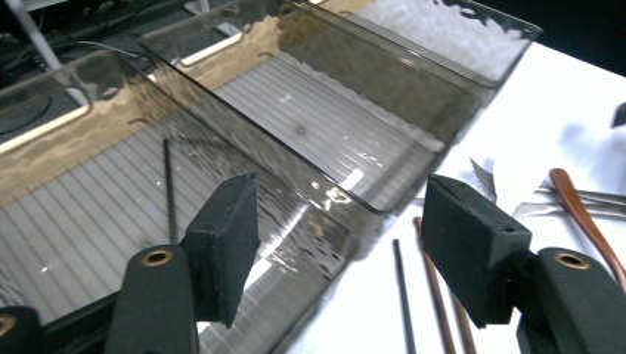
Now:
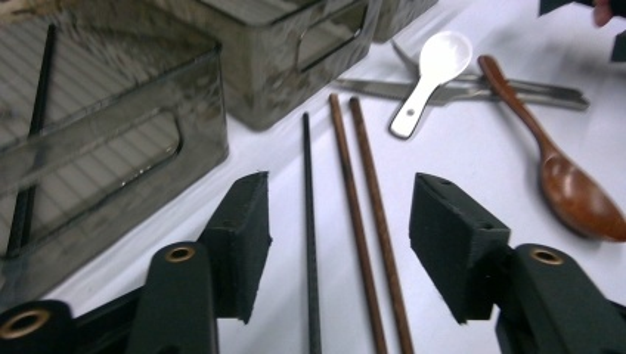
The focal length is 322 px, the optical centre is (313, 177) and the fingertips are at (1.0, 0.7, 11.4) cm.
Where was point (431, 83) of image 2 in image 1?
[510, 205]
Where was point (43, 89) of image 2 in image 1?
[172, 216]
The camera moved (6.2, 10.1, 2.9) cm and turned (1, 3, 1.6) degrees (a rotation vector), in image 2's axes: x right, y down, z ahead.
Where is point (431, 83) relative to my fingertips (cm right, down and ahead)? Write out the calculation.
Match in image 1: (510, 205)
Lens distortion: small
With the camera's turn undone = (510, 205) rotated by (-1, -3, -1.6) degrees = (489, 205)
Disparity in y = 205 − 83 = 122 px
Pixels from centre = 205 − 177 = 28 px
Depth = (focal length × move down − pixels from centre × move ahead) ÷ disparity = (322 × 10.1 − 28 × 2.9) ÷ 122 = (3252.2 − 81.2) ÷ 122 = 3171 ÷ 122 = 26.0 cm
Right of the camera ≈ 9.7 cm
Down from the camera ≈ -7.6 cm
From the fingertips = (right, down, depth) − fingertips = (9.7, -7.6, 26.0) − (1.0, 0.7, 11.4) = (8.7, -8.3, 14.6) cm
Between the fingers? no
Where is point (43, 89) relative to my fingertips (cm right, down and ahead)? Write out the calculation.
Match in image 1: (172, 216)
Lens distortion: small
With the camera's turn undone = (172, 216) rotated by (-1, -3, -1.6) degrees = (152, 227)
Disparity in y = 227 − 89 = 138 px
Pixels from centre = 227 − 177 = 50 px
Depth = (focal length × move down − pixels from centre × move ahead) ÷ disparity = (322 × 10.1 − 50 × 2.9) ÷ 138 = (3252.2 − 145) ÷ 138 = 3107.2 ÷ 138 = 22.5 cm
Right of the camera ≈ -19.1 cm
Down from the camera ≈ -6.2 cm
From the fingertips = (right, down, depth) − fingertips = (-19.1, -6.2, 22.5) − (1.0, 0.7, 11.4) = (-20.1, -6.9, 11.1) cm
Between the fingers? no
